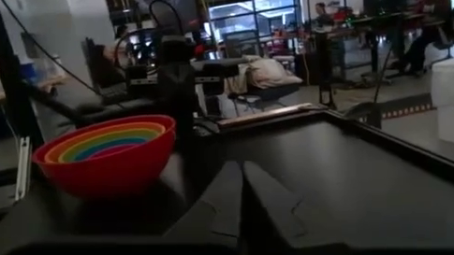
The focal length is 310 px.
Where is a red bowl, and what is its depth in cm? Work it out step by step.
Pixel: (116, 174)
Opposite edges: (43, 171), (172, 148)
Size in the image = √((172 - 43)² + (171 - 148)²) = 131 px
Physical size ≈ 20.5 cm
Depth = focal length × physical size / size in the image = 310 × 20.5 / 131 = 48.5 cm
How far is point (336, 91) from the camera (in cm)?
398.2
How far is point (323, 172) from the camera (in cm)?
50.9
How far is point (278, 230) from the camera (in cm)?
6.1
